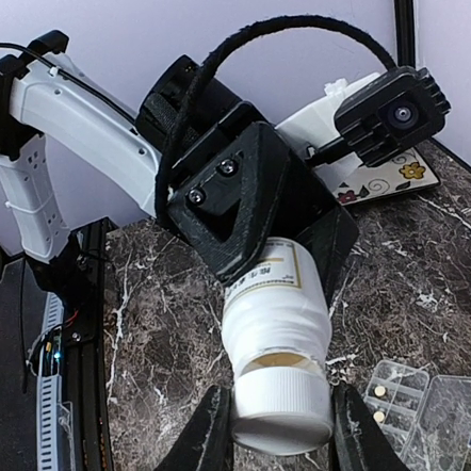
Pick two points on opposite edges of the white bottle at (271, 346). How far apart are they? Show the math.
True size ≈ 3.0 cm
Endpoints: (225, 348), (327, 345)
Apparent size = √((327 − 225)² + (348 − 345)²) = 102 px
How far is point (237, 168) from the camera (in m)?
0.166
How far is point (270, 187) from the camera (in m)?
0.144
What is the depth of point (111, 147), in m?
0.279
